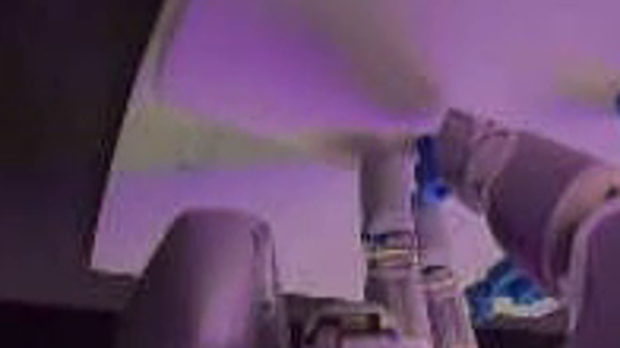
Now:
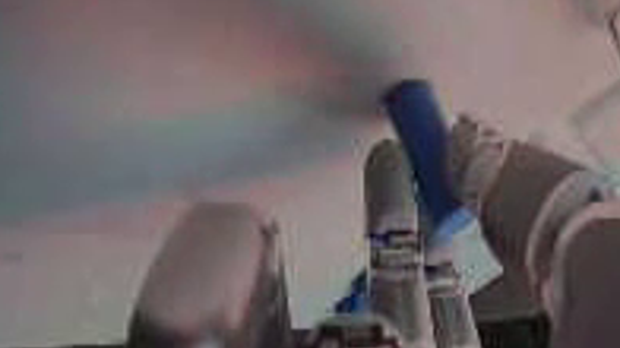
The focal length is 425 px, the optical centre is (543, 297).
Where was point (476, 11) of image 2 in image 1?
out of view
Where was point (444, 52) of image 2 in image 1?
out of view
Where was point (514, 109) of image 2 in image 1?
out of view
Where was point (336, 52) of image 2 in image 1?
[589, 42]
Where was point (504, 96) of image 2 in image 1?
out of view
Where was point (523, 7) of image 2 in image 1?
out of view
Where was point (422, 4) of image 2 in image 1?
out of view
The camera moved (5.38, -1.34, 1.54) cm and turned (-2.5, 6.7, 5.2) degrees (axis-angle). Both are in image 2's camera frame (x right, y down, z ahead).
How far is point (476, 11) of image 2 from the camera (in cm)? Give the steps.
In image 1: out of view, so can't triangulate
Depth ≈ 12.3 cm
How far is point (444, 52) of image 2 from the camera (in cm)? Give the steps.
In image 1: out of view, so can't triangulate
Depth ≈ 13.1 cm
